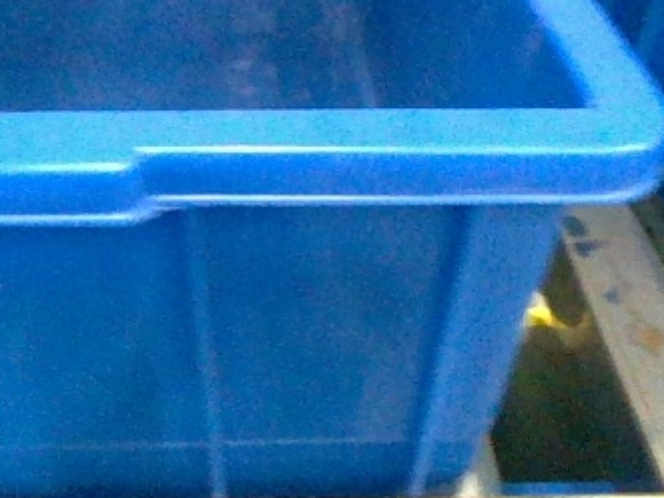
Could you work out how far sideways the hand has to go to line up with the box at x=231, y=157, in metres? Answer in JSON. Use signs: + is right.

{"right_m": -0.016}

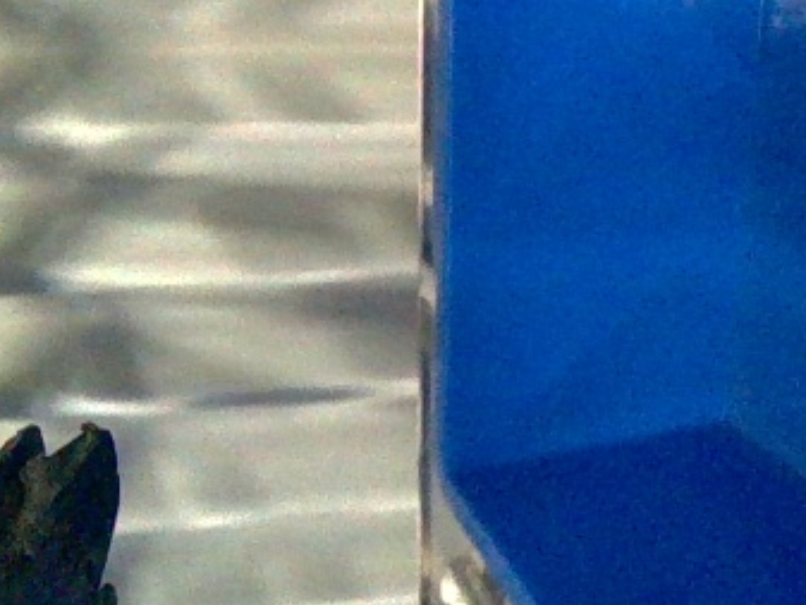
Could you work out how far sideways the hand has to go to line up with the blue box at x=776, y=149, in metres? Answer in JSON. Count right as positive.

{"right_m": 0.151}

